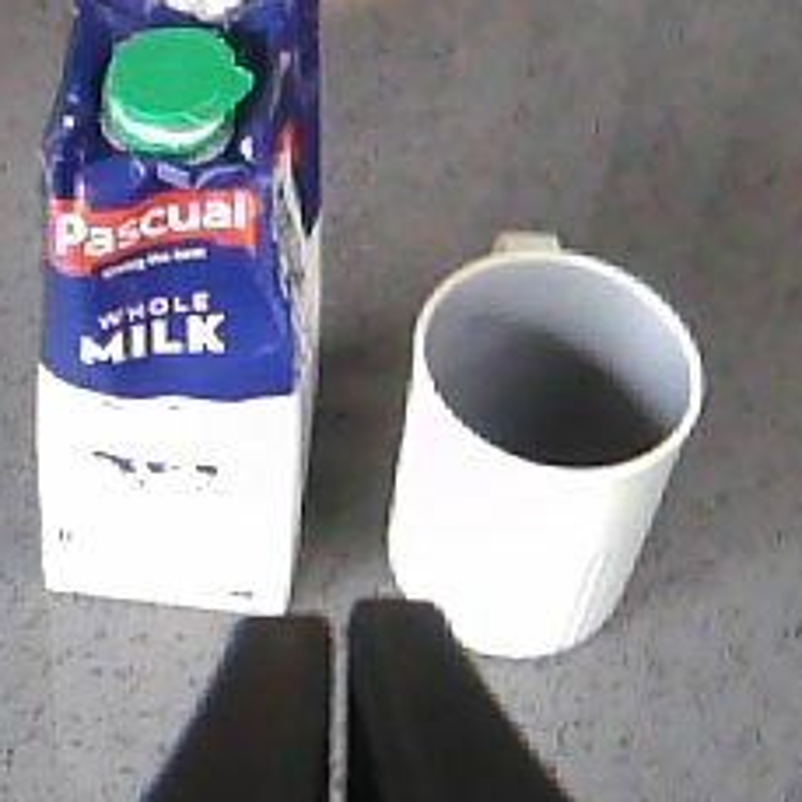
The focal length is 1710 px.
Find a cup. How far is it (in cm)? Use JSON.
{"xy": [555, 372], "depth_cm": 53.0}
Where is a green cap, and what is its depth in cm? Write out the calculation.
Location: (180, 78)
Opposite edges: (103, 91), (246, 91)
Span in pixels = 246 − 103 = 143 px
Real span ≈ 3.3 cm
Distance = focal length × real span ÷ span in pixels = 1710 × 3.3 ÷ 143 = 39.5 cm
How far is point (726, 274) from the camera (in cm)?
63.6
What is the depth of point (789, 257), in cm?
64.2
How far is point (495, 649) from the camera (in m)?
0.522
